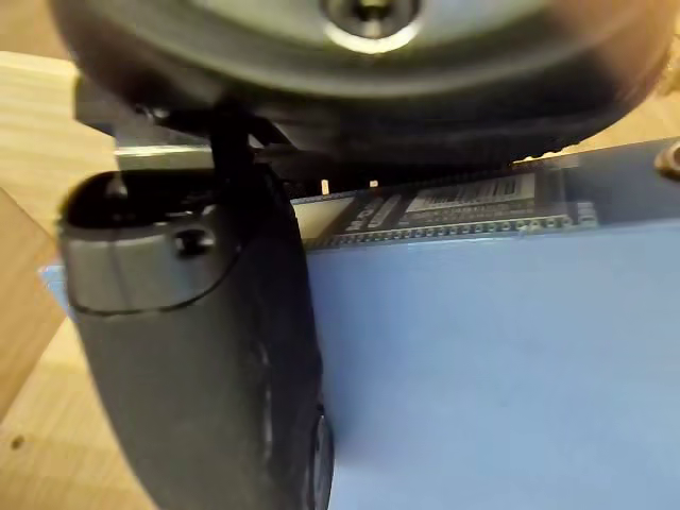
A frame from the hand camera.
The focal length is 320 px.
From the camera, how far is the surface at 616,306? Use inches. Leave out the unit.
2.6

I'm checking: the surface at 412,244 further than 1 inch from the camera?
yes

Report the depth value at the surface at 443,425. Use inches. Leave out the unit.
3.5

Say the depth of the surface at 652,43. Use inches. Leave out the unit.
1.7

